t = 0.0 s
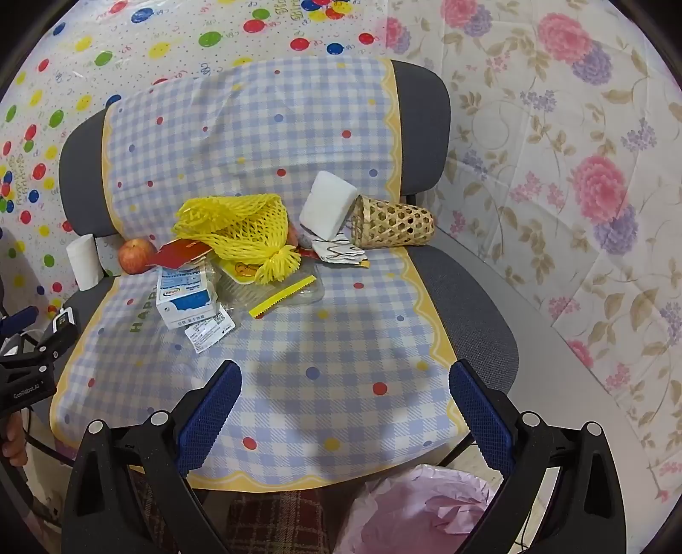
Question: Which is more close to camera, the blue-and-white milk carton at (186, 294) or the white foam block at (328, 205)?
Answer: the blue-and-white milk carton

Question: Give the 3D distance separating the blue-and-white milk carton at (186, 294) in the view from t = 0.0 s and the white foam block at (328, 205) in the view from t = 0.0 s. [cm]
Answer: 26.4 cm

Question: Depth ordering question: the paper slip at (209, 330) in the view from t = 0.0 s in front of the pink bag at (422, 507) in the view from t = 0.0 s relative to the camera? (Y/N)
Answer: Y

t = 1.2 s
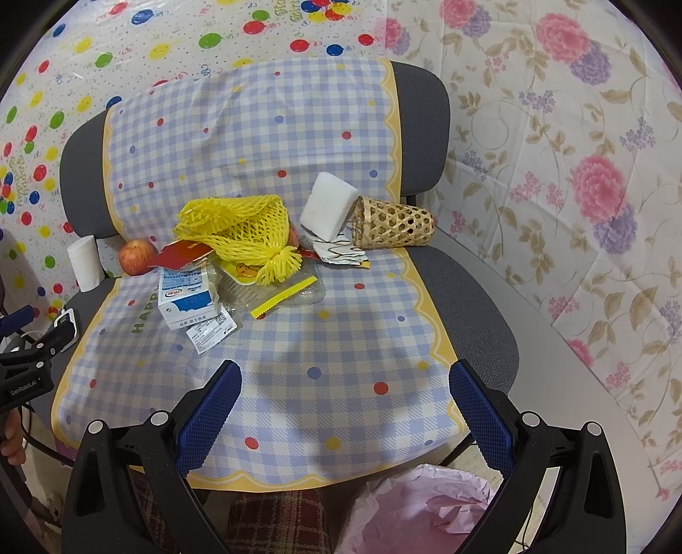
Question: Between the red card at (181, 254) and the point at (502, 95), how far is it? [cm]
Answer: 60.9 cm

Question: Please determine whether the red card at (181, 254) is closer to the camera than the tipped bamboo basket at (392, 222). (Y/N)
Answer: Y

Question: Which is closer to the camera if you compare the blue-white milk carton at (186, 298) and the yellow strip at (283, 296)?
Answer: the blue-white milk carton

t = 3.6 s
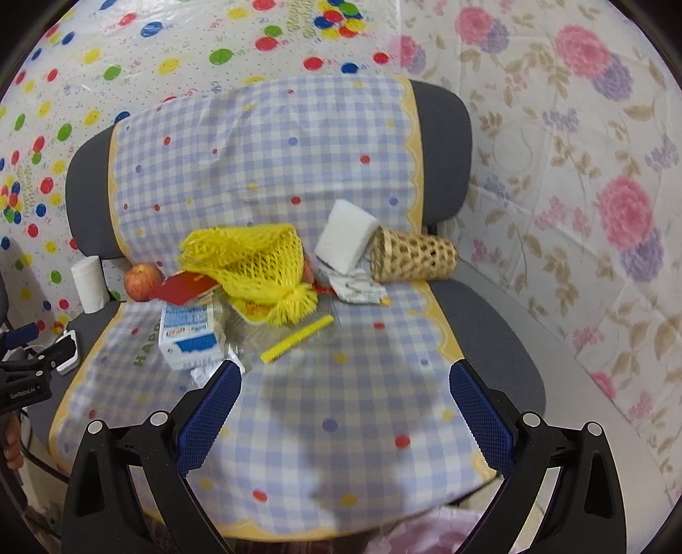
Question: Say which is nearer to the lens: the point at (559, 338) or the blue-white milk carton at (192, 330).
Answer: the blue-white milk carton at (192, 330)

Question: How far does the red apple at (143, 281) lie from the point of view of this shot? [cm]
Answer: 38.1 cm

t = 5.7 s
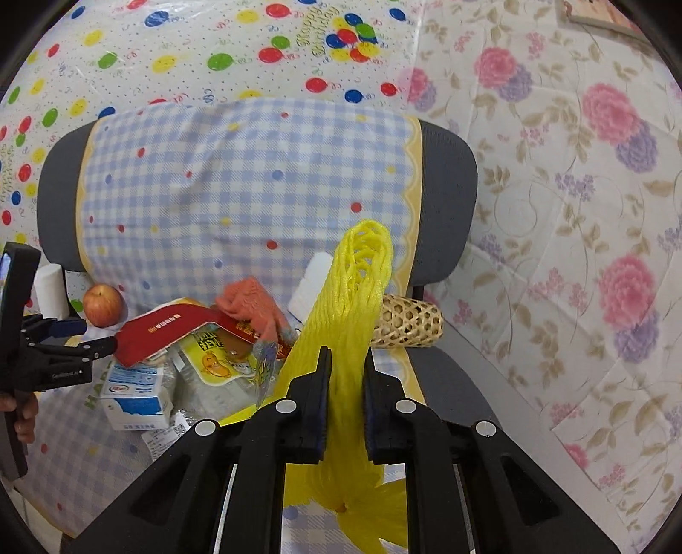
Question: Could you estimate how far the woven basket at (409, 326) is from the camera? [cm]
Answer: 36.3 cm

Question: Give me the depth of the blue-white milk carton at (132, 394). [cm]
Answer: 16.3 cm

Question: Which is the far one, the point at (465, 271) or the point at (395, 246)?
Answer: the point at (465, 271)

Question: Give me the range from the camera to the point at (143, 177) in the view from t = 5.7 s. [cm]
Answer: 26.3 cm

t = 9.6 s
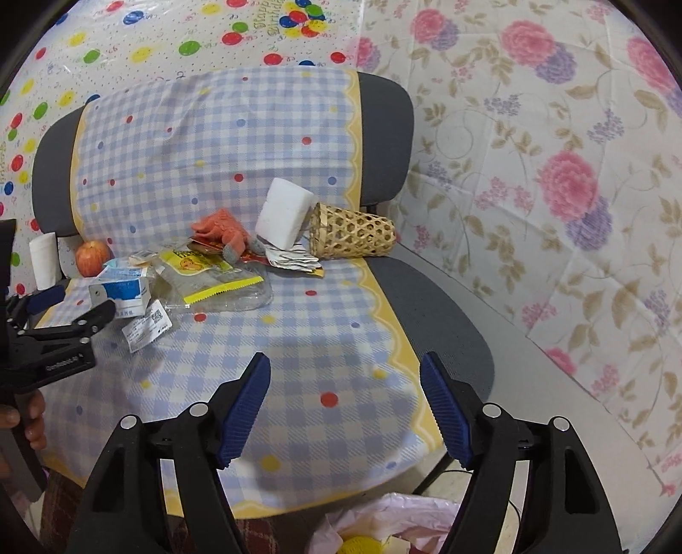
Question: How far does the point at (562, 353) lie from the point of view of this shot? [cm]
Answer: 33.2 cm

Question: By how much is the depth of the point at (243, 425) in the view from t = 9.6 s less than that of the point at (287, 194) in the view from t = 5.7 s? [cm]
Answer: 25.6 cm

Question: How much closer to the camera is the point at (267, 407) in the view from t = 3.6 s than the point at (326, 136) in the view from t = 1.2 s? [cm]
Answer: 14.4 cm

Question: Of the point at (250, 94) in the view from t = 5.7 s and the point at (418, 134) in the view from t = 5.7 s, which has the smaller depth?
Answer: the point at (418, 134) in the view from t = 5.7 s

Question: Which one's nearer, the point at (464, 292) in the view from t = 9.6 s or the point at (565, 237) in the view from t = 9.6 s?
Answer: the point at (565, 237) in the view from t = 9.6 s

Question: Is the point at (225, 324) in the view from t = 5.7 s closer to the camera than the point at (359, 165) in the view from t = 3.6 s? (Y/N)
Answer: Y

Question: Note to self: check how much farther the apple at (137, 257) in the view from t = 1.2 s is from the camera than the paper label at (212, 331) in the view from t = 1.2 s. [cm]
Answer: 10.0 cm

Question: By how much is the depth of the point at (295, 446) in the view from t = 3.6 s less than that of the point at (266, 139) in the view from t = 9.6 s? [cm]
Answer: 15.6 cm

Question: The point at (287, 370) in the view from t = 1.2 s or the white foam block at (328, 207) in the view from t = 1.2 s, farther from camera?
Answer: the white foam block at (328, 207) in the view from t = 1.2 s

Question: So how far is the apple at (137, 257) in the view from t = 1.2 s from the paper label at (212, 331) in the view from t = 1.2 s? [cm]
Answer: 28.3 cm

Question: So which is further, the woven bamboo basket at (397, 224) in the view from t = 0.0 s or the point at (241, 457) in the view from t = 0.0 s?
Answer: the woven bamboo basket at (397, 224) in the view from t = 0.0 s

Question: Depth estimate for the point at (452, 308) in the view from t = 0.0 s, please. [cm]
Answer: 34.6 cm

